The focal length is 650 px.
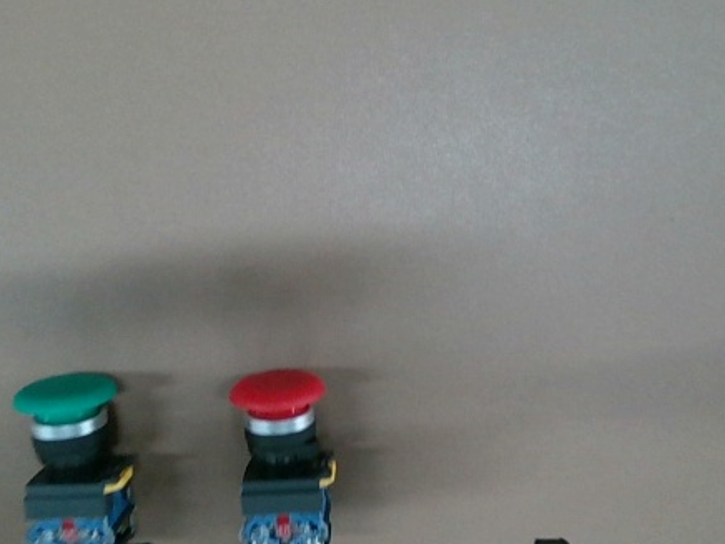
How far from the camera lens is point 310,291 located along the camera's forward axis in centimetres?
28.0

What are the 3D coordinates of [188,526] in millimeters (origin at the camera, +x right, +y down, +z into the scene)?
(-80, 117, 290)

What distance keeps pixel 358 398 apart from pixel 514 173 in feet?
0.389

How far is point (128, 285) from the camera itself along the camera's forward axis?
0.280 metres

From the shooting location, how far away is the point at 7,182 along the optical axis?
27.6 centimetres

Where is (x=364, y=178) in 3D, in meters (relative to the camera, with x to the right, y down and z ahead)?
(0.001, -0.039, 0.275)

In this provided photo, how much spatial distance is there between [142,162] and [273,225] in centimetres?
6.0

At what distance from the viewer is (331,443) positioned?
287 mm

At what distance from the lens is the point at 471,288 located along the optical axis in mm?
279

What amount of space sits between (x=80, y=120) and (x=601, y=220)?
22.2 centimetres

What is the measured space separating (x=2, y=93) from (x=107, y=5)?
0.056m

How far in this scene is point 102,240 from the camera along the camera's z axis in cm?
27.8

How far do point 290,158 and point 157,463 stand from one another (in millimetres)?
148

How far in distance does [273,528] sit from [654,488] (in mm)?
175

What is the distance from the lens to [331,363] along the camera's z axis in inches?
11.14

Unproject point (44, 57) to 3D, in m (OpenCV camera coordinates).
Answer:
(-0.129, -0.086, 0.271)

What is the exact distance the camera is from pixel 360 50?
270 millimetres

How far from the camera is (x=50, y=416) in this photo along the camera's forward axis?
25.8 centimetres
